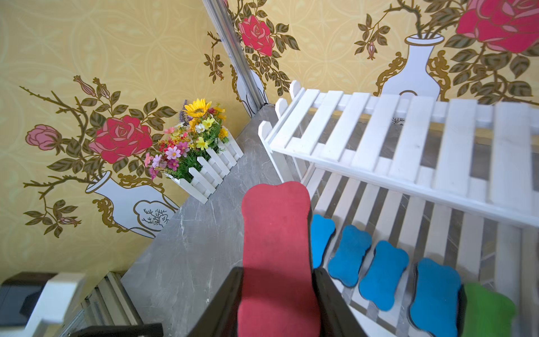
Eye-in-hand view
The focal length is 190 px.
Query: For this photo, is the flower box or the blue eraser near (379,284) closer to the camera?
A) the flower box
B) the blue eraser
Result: B) the blue eraser
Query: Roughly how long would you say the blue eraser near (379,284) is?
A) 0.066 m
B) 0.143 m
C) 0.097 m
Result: A) 0.066 m
